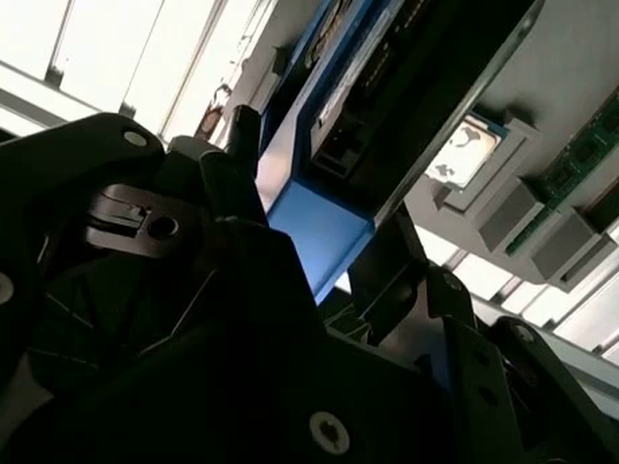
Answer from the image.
What's the z-distance of the disk at pixel (377,42) from the camera, in centimeters? No need to be exact. ~10 cm
What's the z-distance of the surface at (390,203) from the camera, in centimeters? No need to be exact. ~12 cm
What's the z-distance of the surface at (579,202) from the camera, in centimeters? No need to be exact. ~29 cm
